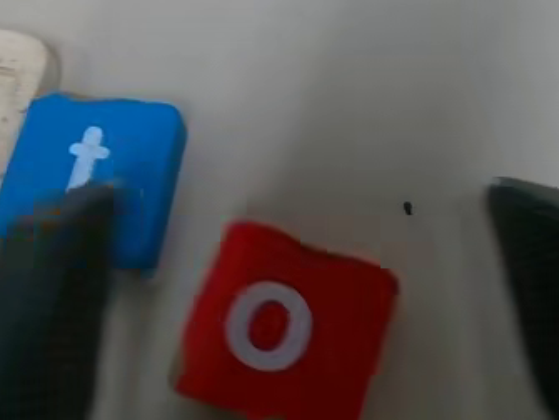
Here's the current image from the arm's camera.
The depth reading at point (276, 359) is 10.8 cm.
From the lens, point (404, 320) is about 11.1 cm away.
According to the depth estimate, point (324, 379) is 10.7 cm from the camera.
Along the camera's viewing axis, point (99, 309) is 8.9 cm out.
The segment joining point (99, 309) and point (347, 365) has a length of 4.0 cm.
